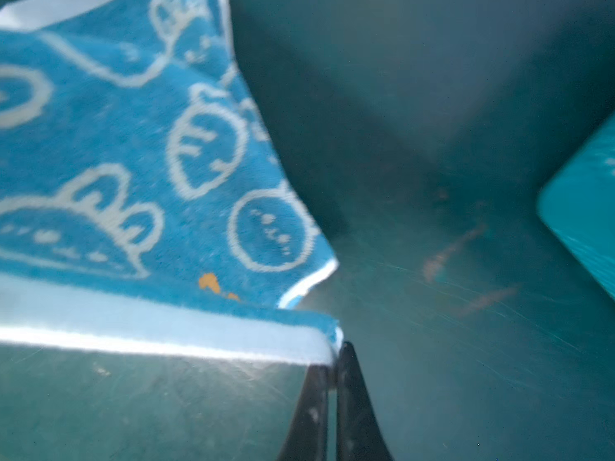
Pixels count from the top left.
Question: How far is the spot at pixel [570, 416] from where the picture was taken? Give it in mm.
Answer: It's roughly 228 mm from the lens.

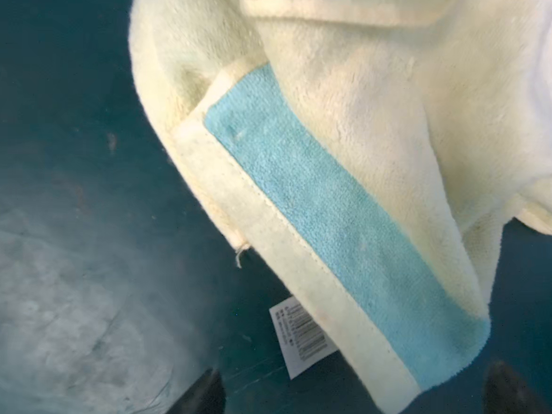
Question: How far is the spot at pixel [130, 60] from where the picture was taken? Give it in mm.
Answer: It's roughly 142 mm from the lens.

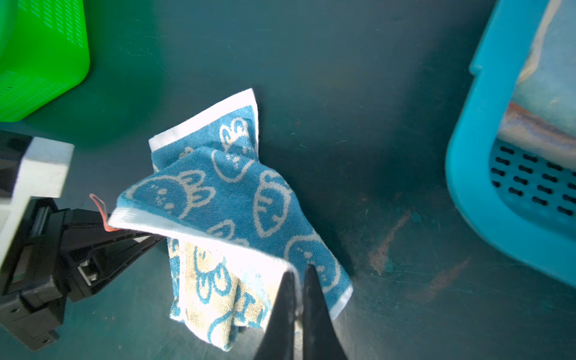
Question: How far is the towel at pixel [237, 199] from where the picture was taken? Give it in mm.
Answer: It's roughly 172 mm from the lens.

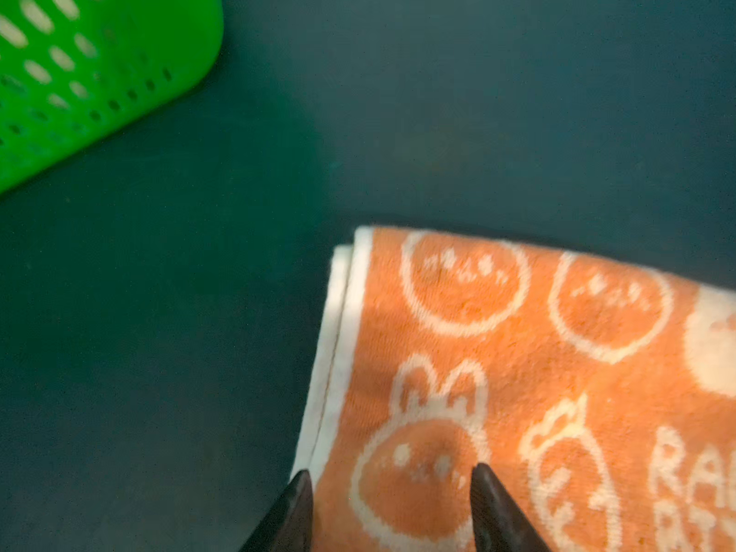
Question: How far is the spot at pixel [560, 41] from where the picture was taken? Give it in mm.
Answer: It's roughly 157 mm from the lens.

